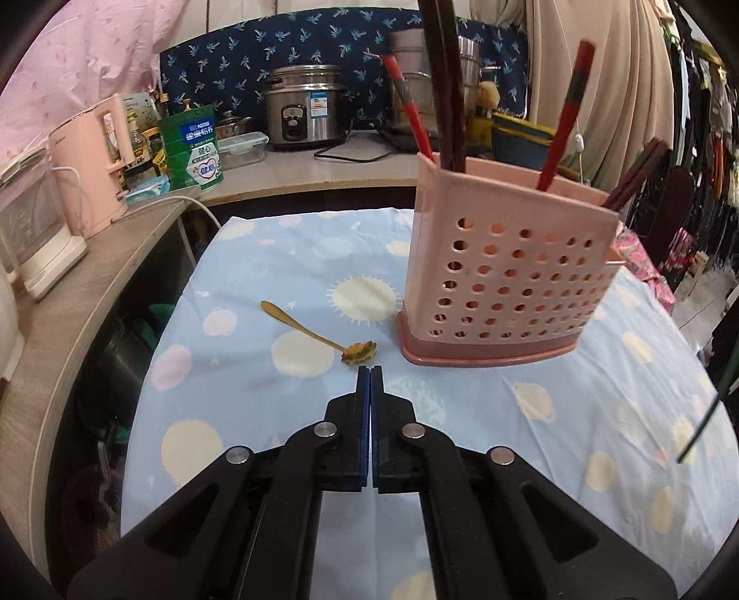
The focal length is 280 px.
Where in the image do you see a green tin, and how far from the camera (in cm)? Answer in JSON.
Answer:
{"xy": [194, 148], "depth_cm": 43.1}

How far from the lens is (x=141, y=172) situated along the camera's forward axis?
1.660ft

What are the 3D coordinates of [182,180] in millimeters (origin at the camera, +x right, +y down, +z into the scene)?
(-390, -246, 458)

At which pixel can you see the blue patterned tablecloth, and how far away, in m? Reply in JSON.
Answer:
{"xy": [287, 416], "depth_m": 0.177}

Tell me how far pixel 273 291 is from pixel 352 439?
22.1cm

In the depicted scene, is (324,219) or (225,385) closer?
(225,385)

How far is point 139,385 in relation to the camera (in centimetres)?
36.7

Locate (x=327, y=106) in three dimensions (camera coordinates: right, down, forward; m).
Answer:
(-0.118, -0.530, 0.647)

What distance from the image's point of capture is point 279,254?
324 mm

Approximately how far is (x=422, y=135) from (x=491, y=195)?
66mm

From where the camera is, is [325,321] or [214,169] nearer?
[325,321]

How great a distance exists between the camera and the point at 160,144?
1.913ft

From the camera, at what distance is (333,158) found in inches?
23.52

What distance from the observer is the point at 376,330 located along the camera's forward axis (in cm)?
24.0

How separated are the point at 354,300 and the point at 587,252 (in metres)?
0.203

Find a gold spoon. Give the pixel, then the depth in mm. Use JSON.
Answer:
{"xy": [319, 335], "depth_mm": 232}

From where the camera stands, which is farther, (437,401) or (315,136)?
(315,136)

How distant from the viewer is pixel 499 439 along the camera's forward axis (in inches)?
6.54

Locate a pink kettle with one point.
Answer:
(93, 171)

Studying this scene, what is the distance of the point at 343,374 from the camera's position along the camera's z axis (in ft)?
0.675

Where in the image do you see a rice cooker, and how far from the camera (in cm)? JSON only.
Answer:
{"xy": [305, 111], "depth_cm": 62.2}

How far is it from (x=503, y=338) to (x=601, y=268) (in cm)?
9.8

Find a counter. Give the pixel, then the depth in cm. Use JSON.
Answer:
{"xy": [324, 169], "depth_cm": 55.7}
